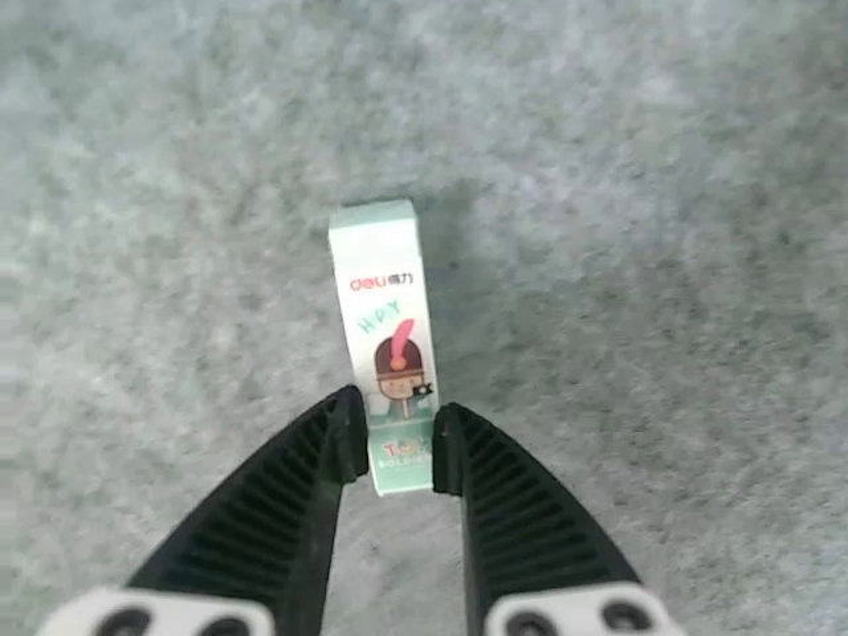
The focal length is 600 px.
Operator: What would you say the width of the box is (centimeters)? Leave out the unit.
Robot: 1.6
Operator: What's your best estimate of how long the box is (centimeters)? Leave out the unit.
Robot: 6.0
